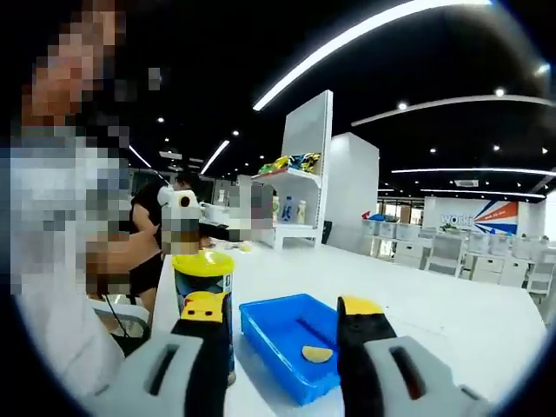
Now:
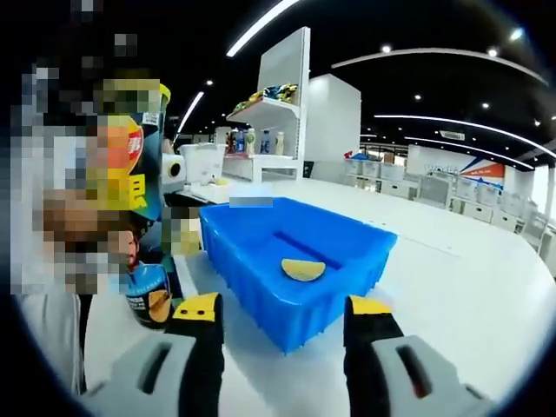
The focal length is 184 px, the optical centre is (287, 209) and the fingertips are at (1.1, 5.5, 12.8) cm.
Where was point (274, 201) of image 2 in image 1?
[297, 298]
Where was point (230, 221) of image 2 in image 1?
[263, 312]
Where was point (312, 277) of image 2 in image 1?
[323, 360]
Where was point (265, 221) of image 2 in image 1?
[289, 311]
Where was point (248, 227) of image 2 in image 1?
[277, 315]
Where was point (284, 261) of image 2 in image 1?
[304, 347]
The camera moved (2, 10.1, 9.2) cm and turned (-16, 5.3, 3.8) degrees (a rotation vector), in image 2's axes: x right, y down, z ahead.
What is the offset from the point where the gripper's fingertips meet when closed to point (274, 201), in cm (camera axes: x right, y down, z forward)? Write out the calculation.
In image 1: (297, 298)
Lens distortion: too large to triangulate
Estimated depth ≈ 33.3 cm
Right of the camera ≈ -2.3 cm
Down from the camera ≈ -1.6 cm
From the fingertips = (right, down, depth) - fingertips = (-2.3, -1.6, 33.3) - (1.1, 5.5, 12.8) = (-3.4, -7.1, 20.5) cm
Would closing now pinch that exact spot? no
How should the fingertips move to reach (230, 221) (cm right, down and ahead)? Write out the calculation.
In image 1: (263, 312)
Lens distortion: too large to triangulate
Estimated depth ≈ 28.2 cm
Right of the camera ≈ -9.1 cm
Down from the camera ≈ 1.8 cm
From the fingertips = (right, down, depth) - fingertips = (-9.1, 1.8, 28.2) - (1.1, 5.5, 12.8) = (-10.2, -3.7, 15.4) cm
Would closing now pinch that exact spot? no
